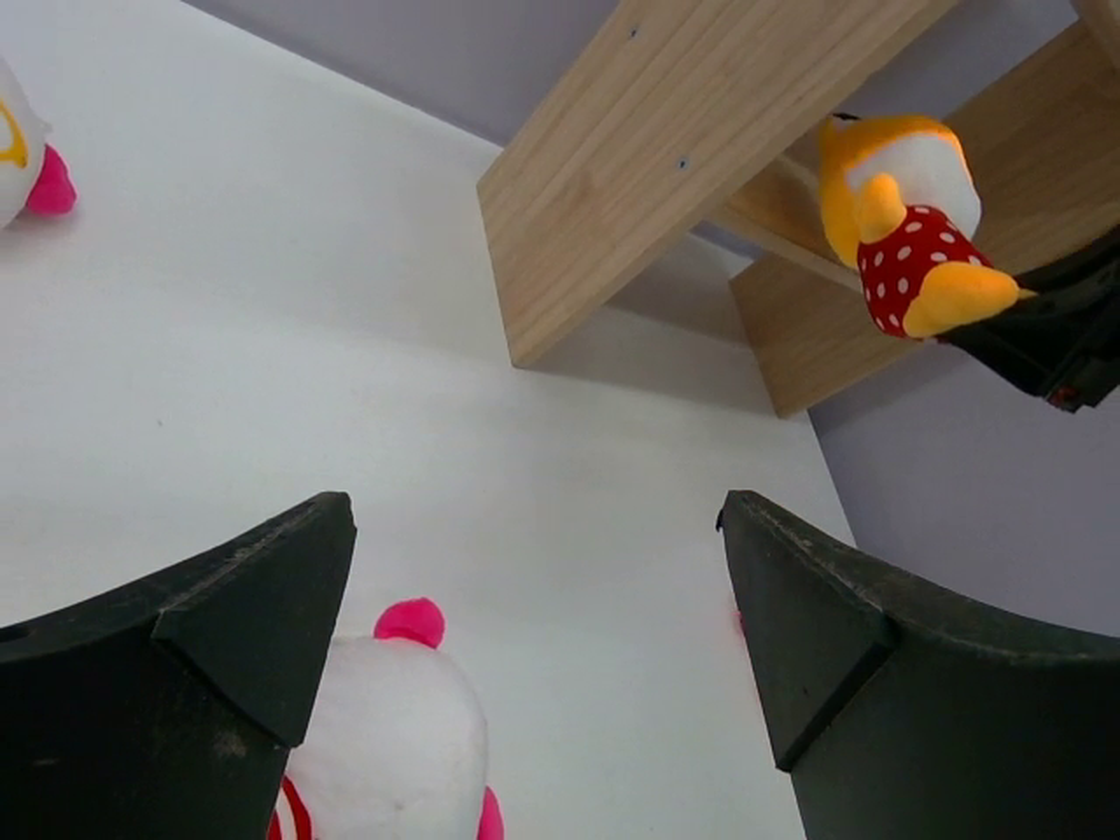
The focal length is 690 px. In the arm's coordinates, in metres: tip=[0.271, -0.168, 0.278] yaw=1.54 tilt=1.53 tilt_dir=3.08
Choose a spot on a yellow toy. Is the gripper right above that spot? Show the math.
Yellow toy: at (900, 202)
Spot straight below the gripper: (210, 731)
Error right in the picture ~ 0.232 m
Error up in the picture ~ 0.269 m
Picture right, in the arm's axes = (cos(yaw), sin(yaw)) = (cos(1.54), sin(1.54)) = (0.031, 1.000)
Picture up, in the arm's axes = (-sin(yaw), cos(yaw)) = (-1.000, 0.031)
Move = error right * picture right + error up * picture up = 0.232 * (0.031, 1.000) + 0.269 * (-1.000, 0.031) = (-0.262, 0.240) m
Goal = tip + move = (0.271, -0.168) + (-0.262, 0.240) = (0.009, 0.072) m
Distance to move = sqrt((-0.262)**2 + 0.240**2) = 0.355 m
Lined up (within 0.02 m)? 0.355 >= 0.02, so no
